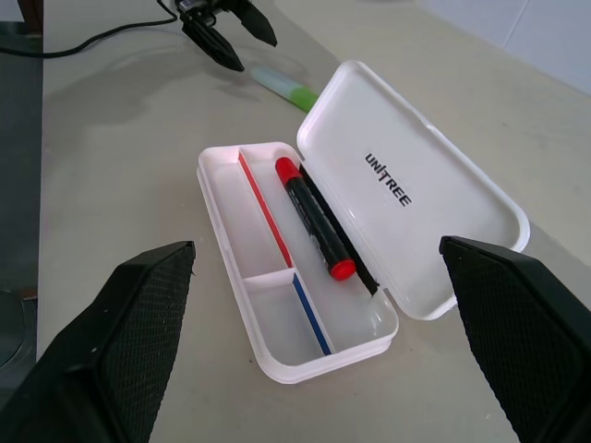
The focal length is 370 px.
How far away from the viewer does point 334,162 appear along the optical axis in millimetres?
306

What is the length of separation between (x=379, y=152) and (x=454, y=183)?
6.4cm

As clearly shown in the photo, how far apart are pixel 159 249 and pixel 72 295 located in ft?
0.58

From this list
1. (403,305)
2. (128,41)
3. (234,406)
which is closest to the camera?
(234,406)

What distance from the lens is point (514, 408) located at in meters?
0.07

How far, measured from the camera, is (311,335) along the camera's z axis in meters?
0.22

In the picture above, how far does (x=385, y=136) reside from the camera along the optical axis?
27.0 centimetres

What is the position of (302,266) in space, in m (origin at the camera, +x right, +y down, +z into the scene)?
(0.008, 0.032, 0.258)

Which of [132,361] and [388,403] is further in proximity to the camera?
[388,403]

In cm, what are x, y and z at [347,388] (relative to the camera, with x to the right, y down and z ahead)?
(3.2, 9.5, 20.7)

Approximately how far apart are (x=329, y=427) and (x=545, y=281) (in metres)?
0.16

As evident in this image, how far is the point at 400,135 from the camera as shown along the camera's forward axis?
260 mm

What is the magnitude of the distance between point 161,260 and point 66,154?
0.30 meters

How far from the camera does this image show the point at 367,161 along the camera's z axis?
0.28m

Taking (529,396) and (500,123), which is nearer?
(529,396)

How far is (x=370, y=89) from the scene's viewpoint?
284 millimetres

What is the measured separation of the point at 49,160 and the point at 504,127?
1.744ft

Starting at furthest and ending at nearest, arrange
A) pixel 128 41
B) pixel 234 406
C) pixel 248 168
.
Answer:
pixel 128 41 > pixel 248 168 > pixel 234 406

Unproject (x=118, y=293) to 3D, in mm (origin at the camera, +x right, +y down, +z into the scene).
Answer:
(-32, 14, 67)

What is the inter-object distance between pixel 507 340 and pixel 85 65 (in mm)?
501

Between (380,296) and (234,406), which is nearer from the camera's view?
(234,406)

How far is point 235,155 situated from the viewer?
324 millimetres

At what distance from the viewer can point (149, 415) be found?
0.228ft
